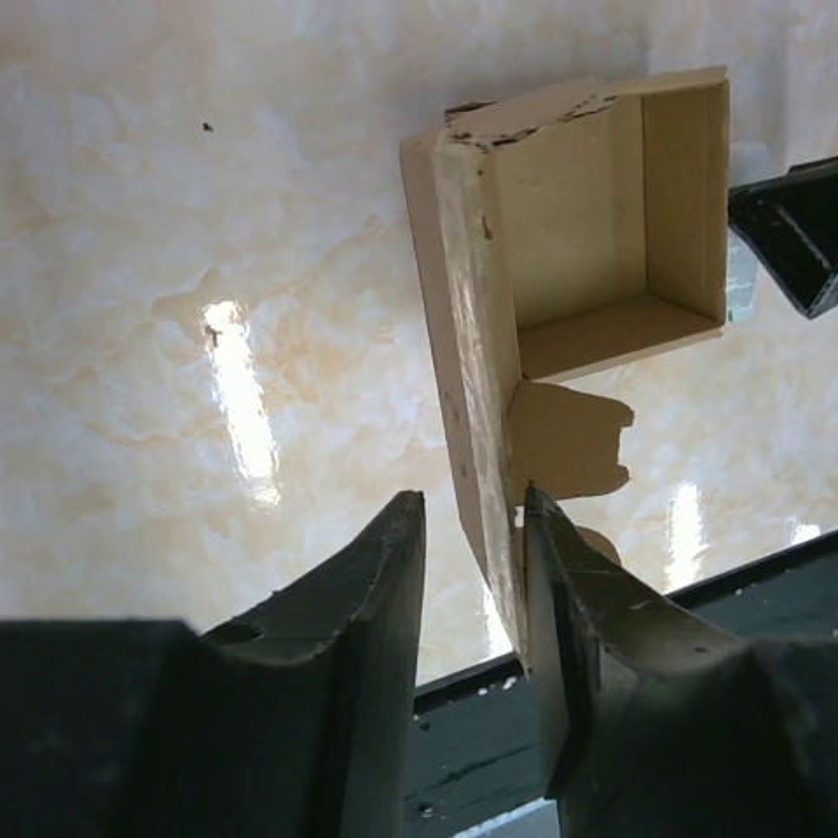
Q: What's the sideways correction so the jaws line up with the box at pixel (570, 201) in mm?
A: 45mm to the right
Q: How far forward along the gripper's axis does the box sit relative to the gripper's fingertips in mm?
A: ~207mm
